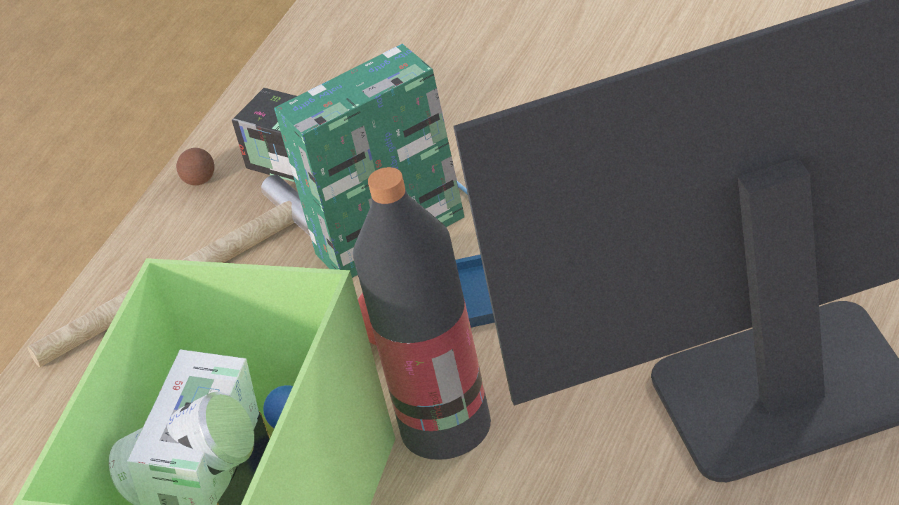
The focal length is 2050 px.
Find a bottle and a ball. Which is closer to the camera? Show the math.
Bottle: pixel (420, 322), depth ≈ 181.6 cm
Ball: pixel (195, 166), depth ≈ 228.3 cm
Depths: 181.6 < 228.3
Closer to the camera: bottle
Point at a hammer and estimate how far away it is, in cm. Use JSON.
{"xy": [210, 252], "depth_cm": 218.2}
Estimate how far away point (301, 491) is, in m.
1.74
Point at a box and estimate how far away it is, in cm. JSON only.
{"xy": [175, 462], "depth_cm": 172.7}
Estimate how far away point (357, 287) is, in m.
2.14
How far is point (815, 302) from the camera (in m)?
1.82
